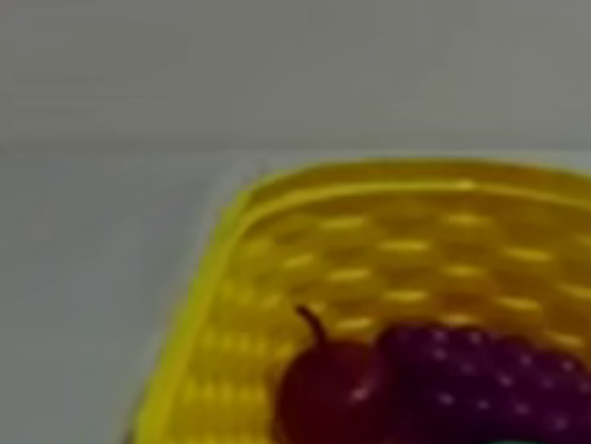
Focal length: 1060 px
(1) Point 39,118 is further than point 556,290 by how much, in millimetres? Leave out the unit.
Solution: 316
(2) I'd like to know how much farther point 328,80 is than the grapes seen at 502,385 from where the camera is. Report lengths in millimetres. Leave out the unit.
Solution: 318
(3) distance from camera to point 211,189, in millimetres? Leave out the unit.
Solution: 684
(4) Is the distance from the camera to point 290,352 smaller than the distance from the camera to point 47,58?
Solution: Yep
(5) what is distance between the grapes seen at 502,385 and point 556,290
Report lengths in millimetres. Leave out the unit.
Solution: 57
